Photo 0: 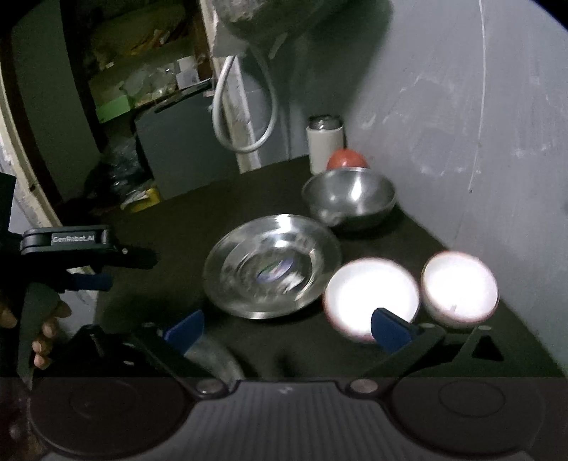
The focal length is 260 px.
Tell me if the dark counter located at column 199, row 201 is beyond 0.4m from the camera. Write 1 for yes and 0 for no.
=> 1
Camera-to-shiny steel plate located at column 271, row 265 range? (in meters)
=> 0.32m
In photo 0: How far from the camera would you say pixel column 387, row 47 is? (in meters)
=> 0.25m
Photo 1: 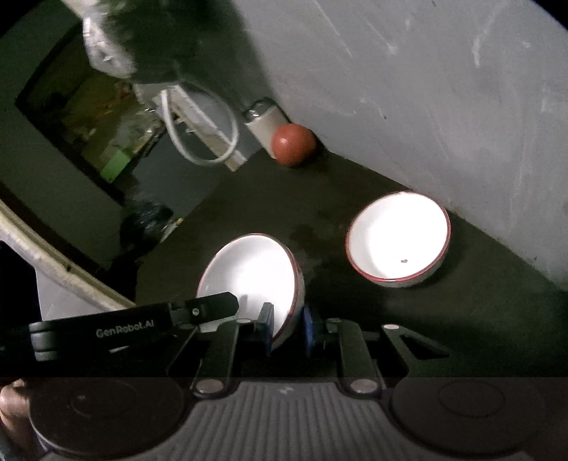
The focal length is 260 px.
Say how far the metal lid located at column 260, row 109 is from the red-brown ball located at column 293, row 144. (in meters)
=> 0.11m
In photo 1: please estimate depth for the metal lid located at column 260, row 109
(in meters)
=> 0.41m
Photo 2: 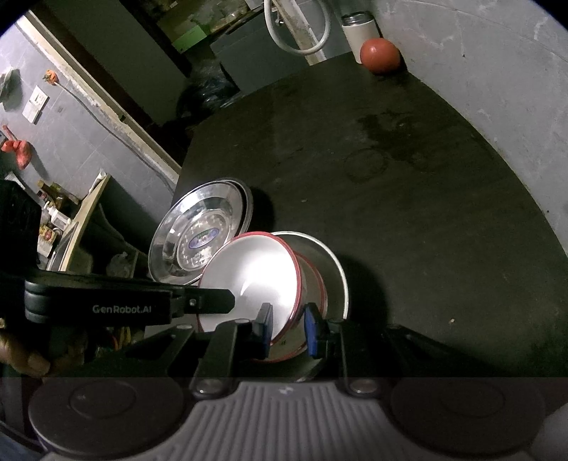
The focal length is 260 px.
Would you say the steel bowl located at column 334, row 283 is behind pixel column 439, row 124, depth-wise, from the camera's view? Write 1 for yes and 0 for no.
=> 0
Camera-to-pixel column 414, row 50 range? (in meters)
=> 0.29m
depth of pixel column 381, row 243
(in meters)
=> 0.23m
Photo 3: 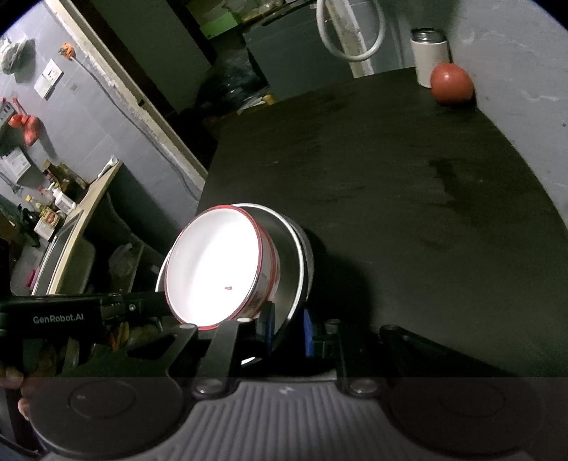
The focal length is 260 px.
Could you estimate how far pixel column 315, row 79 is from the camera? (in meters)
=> 1.02m
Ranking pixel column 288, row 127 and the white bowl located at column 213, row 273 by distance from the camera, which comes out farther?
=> pixel column 288, row 127
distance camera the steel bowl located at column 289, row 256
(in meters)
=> 0.17m
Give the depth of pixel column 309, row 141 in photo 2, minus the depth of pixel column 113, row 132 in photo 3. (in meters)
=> -0.43m
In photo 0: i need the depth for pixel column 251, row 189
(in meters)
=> 0.48m
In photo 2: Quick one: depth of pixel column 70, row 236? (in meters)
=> 0.85m
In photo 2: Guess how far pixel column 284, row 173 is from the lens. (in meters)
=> 0.34m
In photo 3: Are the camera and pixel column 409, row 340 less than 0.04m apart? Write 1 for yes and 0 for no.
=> 0
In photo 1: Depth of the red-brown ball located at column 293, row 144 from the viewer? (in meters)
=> 0.38m
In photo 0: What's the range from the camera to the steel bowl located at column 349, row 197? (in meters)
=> 0.37m
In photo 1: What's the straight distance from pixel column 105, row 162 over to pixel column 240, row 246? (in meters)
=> 2.10m
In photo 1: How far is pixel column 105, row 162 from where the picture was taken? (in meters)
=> 1.60m
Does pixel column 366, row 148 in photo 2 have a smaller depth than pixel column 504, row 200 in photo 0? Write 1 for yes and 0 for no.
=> 0
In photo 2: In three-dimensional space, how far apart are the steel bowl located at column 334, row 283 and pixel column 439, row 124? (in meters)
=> 0.26m
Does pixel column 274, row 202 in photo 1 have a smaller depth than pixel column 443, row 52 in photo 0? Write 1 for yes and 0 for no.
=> 0
